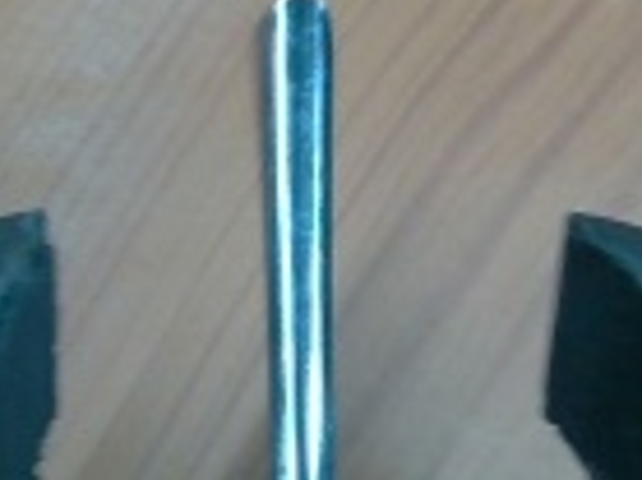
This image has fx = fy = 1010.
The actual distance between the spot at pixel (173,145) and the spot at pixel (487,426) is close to 61 millimeters.
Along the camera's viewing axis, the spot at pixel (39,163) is 145 millimeters out.
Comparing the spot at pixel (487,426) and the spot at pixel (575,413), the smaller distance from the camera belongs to the spot at pixel (575,413).
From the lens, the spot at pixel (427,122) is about 162 millimeters away.
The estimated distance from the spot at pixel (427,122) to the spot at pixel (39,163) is 61 millimeters.
